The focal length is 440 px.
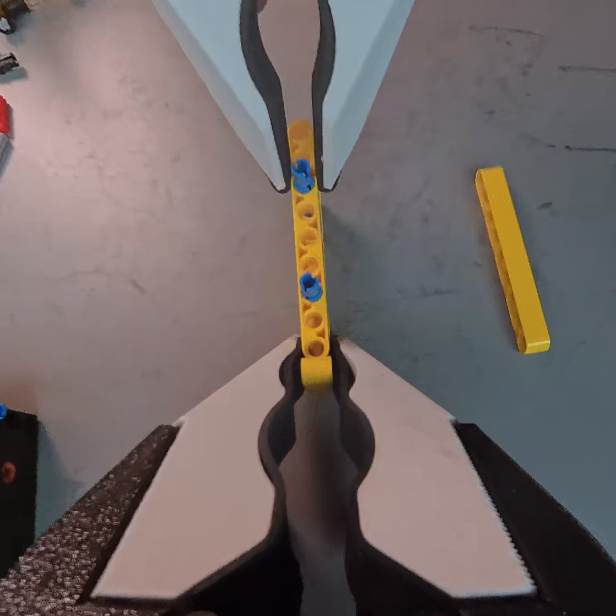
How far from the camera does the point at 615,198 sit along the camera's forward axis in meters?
0.171

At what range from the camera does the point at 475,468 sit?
0.262ft

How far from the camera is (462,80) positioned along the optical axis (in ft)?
0.645

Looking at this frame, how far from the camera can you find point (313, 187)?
0.139 metres

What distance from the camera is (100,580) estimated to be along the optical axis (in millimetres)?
60

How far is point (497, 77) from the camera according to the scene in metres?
0.196

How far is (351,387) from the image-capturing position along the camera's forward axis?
109 mm

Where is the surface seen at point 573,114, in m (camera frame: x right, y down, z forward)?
(0.105, -0.072, 0.186)

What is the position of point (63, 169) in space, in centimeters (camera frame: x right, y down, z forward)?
(-9.6, -5.1, 19.5)

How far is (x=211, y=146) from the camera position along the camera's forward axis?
194 mm

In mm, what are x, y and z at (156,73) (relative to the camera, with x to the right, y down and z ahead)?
(-62, -93, 210)

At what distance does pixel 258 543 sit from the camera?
6.5cm
